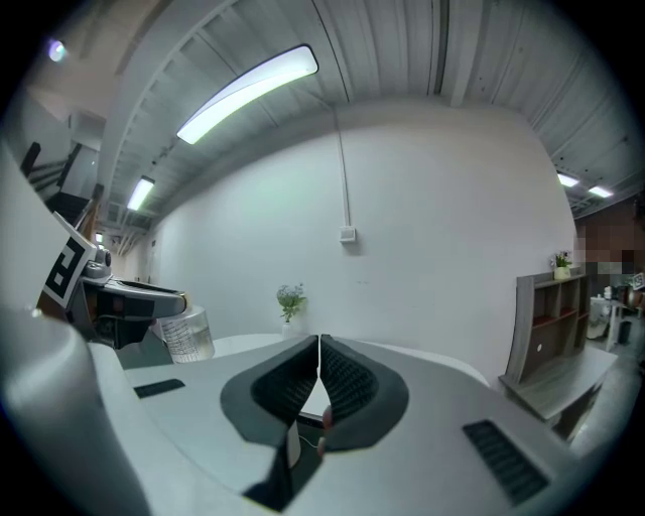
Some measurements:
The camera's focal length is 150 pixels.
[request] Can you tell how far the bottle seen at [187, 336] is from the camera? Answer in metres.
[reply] 0.136 metres
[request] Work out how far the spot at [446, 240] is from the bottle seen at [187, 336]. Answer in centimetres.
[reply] 96.7 centimetres
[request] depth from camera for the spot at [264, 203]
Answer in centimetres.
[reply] 106.7 centimetres
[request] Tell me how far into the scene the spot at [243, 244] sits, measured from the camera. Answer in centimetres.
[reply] 109.1 centimetres
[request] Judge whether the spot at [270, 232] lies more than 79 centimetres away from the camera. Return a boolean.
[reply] true
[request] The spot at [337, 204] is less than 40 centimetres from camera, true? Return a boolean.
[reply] false
